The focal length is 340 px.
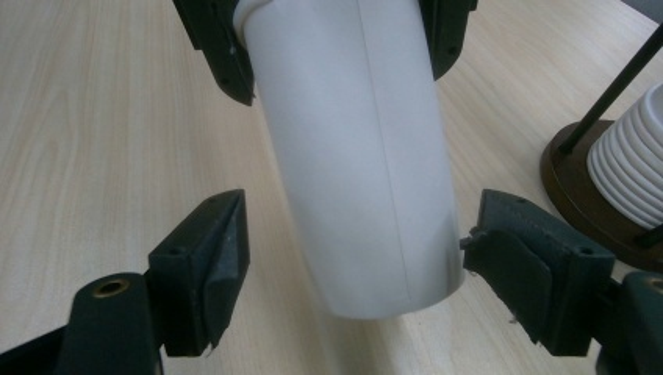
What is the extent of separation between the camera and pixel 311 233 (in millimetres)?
97

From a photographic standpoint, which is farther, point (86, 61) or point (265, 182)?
point (86, 61)

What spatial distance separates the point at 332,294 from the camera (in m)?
0.10

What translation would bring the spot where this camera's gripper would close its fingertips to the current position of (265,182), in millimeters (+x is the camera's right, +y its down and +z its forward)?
(-47, -10, 84)

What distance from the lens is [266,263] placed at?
0.17 m

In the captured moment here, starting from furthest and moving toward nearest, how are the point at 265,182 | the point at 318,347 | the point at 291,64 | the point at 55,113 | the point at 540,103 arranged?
the point at 540,103, the point at 55,113, the point at 265,182, the point at 318,347, the point at 291,64

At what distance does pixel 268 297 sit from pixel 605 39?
0.37 m

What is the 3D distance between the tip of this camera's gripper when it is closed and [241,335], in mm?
84

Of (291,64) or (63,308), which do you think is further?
(63,308)

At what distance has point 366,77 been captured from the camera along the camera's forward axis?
0.08 meters

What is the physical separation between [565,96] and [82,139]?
1.108 feet

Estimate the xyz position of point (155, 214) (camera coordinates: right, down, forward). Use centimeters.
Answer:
(-9.4, 1.5, 18.1)

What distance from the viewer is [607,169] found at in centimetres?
18.2

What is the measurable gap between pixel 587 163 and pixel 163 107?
26.8 centimetres

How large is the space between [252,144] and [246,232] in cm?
12.9

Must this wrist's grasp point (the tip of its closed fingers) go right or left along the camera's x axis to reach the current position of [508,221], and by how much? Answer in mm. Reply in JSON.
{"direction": "right", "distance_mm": 35}

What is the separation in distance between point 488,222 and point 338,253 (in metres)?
0.04

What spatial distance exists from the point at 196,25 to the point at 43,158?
0.17 metres

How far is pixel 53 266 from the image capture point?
16.2 cm

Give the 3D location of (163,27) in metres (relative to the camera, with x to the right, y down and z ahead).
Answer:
(-0.141, -0.135, 0.284)

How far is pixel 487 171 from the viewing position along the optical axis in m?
0.21

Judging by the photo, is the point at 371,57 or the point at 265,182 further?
the point at 265,182

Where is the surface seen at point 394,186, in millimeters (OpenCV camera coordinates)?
(16, 0, 88)

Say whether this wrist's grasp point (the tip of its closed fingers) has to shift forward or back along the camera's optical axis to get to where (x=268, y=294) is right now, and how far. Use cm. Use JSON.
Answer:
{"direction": "forward", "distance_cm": 4.7}

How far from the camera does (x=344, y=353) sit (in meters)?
0.15

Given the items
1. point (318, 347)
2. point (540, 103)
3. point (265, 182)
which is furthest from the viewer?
point (540, 103)

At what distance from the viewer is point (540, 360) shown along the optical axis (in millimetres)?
148
